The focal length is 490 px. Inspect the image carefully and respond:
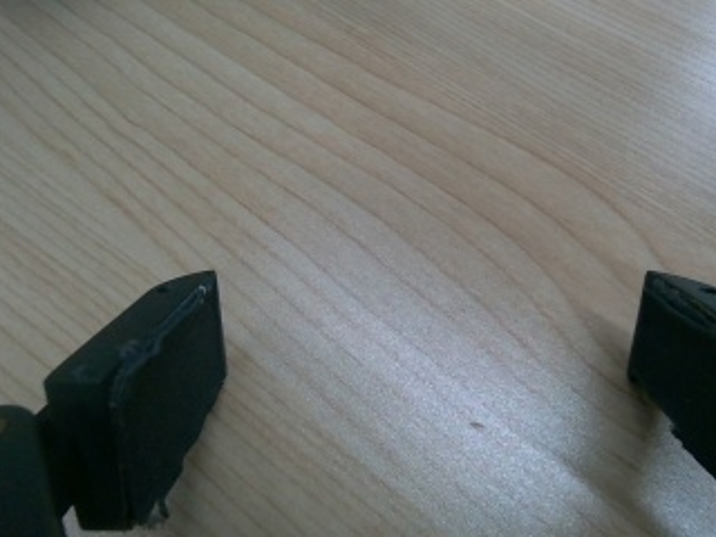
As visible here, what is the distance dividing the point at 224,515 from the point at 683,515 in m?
0.09

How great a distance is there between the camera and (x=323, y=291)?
111mm

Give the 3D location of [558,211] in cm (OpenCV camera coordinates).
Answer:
(5.0, -1.4, 11.8)

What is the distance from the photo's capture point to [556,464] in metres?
0.09

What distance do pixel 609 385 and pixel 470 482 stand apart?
0.115ft

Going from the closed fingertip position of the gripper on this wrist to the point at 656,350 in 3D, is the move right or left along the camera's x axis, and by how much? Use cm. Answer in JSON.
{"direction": "right", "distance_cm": 3.5}

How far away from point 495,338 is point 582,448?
0.03 m

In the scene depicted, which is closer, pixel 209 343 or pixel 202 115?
pixel 209 343

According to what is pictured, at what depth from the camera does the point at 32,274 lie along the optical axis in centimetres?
11.8

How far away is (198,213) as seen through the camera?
123 mm

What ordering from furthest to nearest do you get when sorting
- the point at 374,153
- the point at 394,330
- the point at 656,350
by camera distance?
the point at 374,153 > the point at 394,330 > the point at 656,350

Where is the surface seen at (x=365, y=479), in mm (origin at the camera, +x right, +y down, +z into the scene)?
(2, 40, 92)

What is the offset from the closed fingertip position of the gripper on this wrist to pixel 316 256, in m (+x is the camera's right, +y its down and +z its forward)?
(-0.025, -0.009, 0.004)

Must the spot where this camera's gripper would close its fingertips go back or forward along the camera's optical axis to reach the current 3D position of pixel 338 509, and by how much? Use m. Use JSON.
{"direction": "back", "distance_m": 0.021}

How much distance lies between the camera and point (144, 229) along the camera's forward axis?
0.12m

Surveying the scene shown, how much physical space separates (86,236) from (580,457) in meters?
0.12

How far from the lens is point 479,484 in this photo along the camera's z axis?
91 millimetres

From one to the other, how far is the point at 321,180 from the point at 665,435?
0.313ft

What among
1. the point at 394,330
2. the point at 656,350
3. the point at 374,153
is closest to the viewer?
the point at 656,350

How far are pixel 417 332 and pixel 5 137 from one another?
12.6cm

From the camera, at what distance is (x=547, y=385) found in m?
0.10

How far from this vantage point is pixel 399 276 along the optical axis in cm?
11.2

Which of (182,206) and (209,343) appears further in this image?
(182,206)

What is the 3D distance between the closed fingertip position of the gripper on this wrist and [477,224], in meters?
0.02

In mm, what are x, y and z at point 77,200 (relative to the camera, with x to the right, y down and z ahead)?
(-71, -17, 127)

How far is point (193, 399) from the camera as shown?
0.08 m

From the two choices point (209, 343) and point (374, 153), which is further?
point (374, 153)
